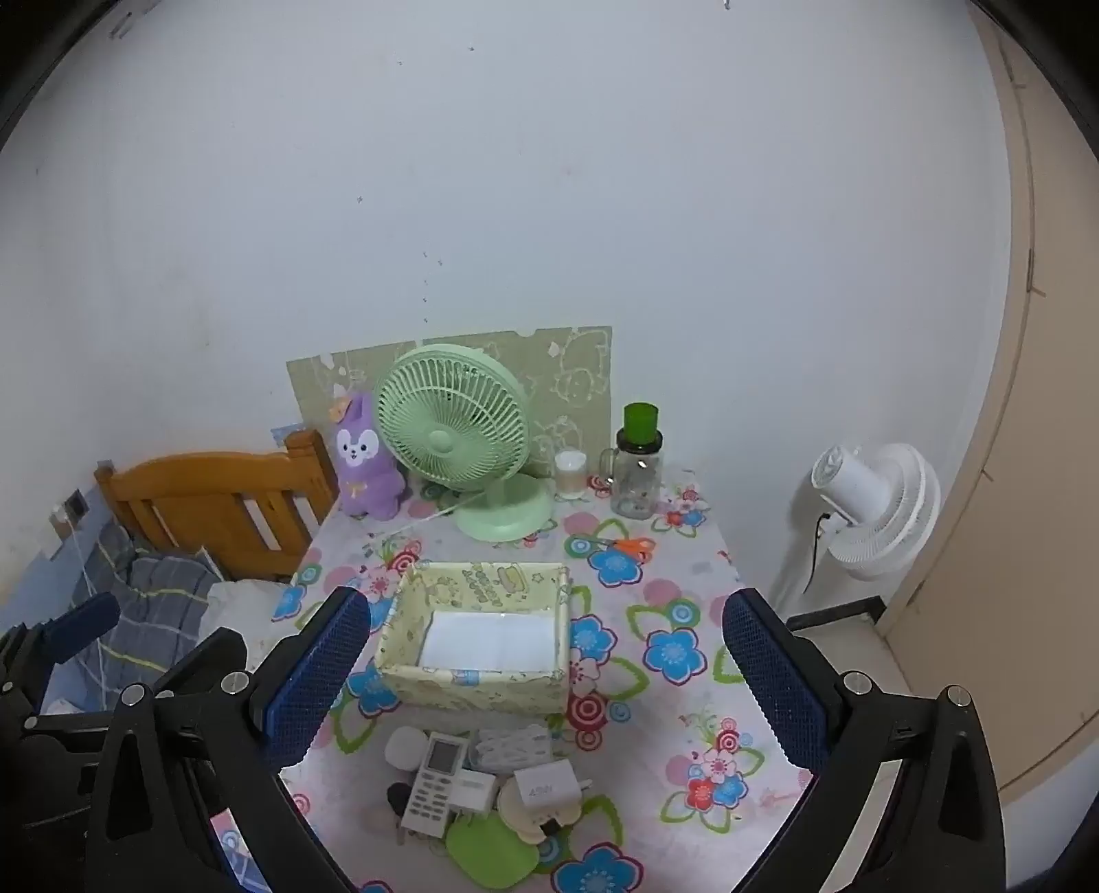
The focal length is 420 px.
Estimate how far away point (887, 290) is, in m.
0.578
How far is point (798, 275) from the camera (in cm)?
58.7
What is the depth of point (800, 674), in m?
0.068
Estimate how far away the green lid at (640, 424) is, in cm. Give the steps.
Actual size ≈ 6.3 cm
Edge pixels: (640, 402), (640, 445)
Size in the image = 445 − 402 = 43 px
Depth = focal length × actual size ÷ size in the image = 420 × 6.3 ÷ 43 = 61.5 cm
